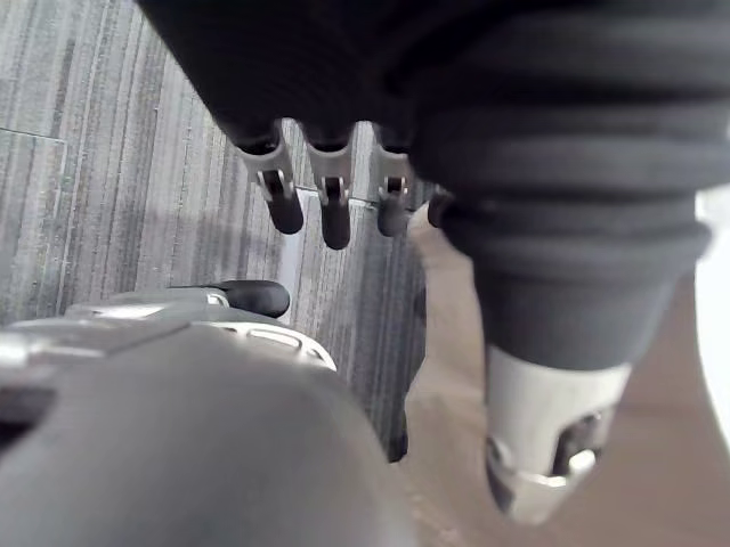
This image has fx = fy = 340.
I need to know: is the spot at pixel x=38, y=433 over 4.1 centimetres from the camera? (Y/N)
Y
I want to know how far the spot at pixel x=414, y=168 is from the camera. [cm]
6.2 centimetres
What's the camera's distance to the spot at pixel x=14, y=304? [cm]
44.4 centimetres
Which is the far one, the spot at pixel x=142, y=277 or the spot at pixel x=533, y=162?
the spot at pixel x=142, y=277
Could you check if the spot at pixel x=46, y=488 is closer to the camera than 6 centimetres? (Y/N)
N
I'm checking: the spot at pixel x=160, y=42 further than 30 centimetres from the camera? (Y/N)
Y
